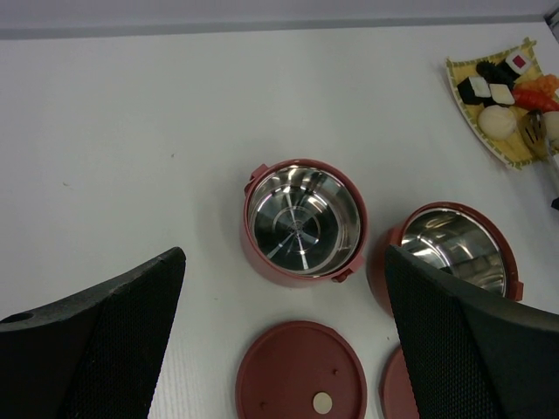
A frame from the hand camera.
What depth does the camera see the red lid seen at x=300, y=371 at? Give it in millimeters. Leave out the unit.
382
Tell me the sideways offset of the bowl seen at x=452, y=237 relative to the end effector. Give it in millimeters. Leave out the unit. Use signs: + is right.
212
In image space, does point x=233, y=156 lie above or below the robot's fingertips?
Above.
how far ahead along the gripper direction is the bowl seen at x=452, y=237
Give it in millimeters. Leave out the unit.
163
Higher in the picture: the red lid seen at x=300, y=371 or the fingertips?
The fingertips.
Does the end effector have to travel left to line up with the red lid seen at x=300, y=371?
No.
